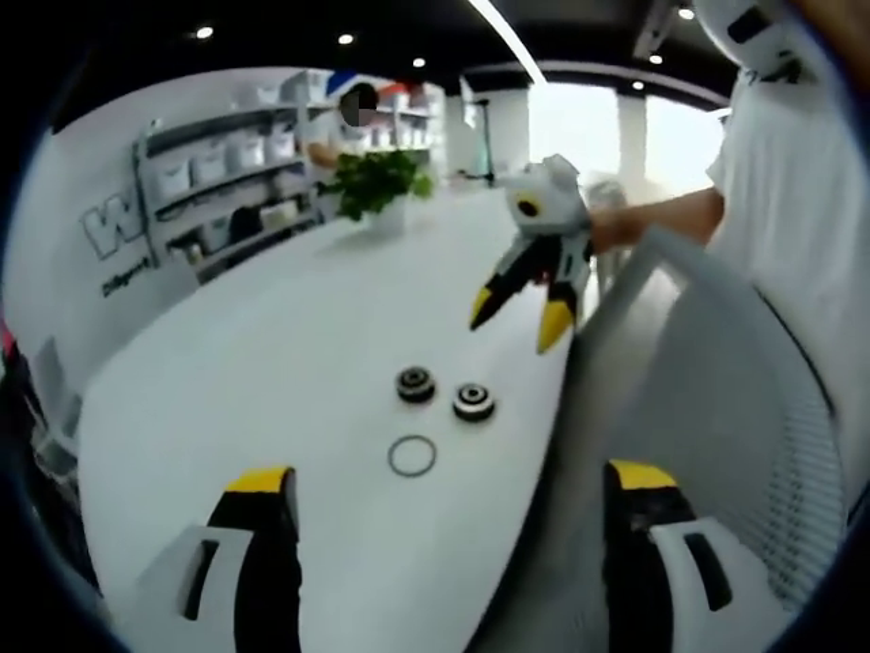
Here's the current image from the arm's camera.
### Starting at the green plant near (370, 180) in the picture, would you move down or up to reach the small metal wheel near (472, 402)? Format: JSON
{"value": "down"}

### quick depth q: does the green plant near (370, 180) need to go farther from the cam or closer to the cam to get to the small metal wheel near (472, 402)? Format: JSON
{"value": "closer"}

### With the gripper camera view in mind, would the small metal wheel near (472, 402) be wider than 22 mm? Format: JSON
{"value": true}

